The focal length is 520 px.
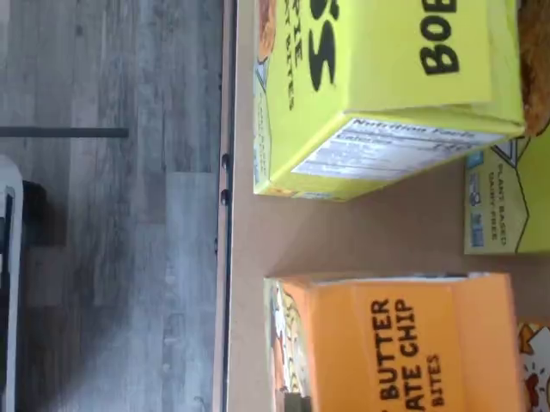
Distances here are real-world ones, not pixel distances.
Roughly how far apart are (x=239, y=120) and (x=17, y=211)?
0.538 m

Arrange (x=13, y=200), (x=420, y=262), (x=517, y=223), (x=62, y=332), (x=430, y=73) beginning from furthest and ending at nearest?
1. (x=62, y=332)
2. (x=13, y=200)
3. (x=420, y=262)
4. (x=517, y=223)
5. (x=430, y=73)

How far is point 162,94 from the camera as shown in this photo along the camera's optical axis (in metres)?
1.002

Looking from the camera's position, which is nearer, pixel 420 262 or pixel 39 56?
pixel 420 262

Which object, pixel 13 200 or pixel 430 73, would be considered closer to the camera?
pixel 430 73

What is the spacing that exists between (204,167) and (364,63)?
89.5 centimetres

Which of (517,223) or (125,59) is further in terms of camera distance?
(125,59)

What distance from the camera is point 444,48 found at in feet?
0.401

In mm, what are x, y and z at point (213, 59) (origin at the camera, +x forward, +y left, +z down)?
(1025, 136, -307)

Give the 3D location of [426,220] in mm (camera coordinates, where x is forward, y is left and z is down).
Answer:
(279, -78, 3)

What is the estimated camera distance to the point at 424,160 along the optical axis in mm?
166

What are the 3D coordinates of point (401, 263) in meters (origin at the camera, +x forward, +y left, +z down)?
(0.275, -0.063, 0.026)

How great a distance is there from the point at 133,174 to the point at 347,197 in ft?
2.584

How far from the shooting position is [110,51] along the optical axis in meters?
0.999

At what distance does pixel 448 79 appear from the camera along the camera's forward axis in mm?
121

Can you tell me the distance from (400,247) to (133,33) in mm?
893

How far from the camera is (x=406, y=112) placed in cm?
12.4

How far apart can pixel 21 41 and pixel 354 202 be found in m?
0.941

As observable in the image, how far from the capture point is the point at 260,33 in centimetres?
23.5

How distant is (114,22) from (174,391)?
70.5 cm

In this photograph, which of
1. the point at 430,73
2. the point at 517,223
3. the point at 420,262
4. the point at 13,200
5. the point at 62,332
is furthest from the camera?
the point at 62,332

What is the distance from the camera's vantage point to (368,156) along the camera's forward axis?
165 millimetres

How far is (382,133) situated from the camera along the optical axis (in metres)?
0.137
